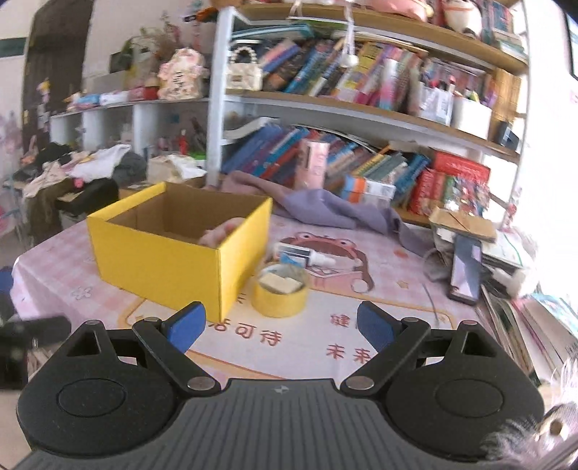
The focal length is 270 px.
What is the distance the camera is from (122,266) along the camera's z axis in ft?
1.157

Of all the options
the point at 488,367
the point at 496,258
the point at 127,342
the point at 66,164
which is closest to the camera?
the point at 488,367

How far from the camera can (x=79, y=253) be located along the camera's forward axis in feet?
1.417

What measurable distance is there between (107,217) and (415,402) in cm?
45.4

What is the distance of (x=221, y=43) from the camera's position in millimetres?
619

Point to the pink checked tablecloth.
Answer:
(361,347)

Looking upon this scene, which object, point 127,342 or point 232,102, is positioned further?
point 232,102

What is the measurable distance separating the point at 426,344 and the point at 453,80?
0.725 m

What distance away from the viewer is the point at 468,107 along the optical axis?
512mm

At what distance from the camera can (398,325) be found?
91mm

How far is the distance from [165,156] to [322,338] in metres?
0.604

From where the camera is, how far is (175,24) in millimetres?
776

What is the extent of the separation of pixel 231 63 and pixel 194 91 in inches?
5.73

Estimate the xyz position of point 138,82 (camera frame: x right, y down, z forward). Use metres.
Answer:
(-0.559, -0.625, 0.822)

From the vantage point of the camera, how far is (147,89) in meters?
0.795

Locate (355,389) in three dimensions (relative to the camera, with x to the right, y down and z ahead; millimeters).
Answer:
(17, 34, 54)

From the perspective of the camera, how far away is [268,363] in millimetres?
296

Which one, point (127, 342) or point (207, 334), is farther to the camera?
point (207, 334)
